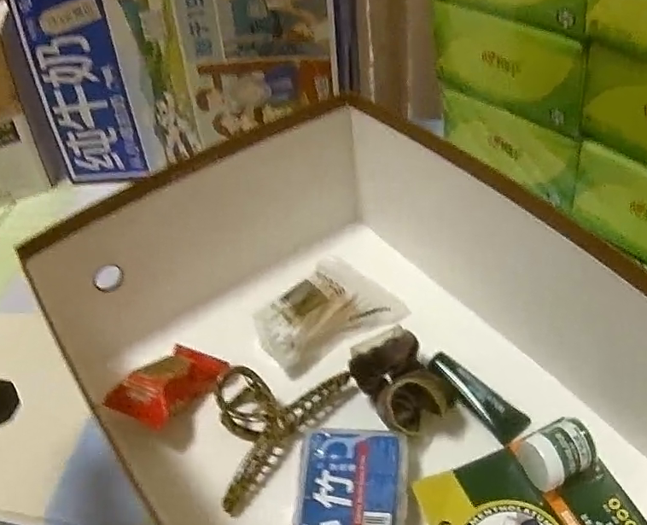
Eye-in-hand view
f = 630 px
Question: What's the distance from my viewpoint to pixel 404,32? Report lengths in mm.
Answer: 1364

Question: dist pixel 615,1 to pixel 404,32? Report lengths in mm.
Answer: 1074

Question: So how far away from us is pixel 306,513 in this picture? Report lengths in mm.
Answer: 299

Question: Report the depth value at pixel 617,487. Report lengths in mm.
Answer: 317

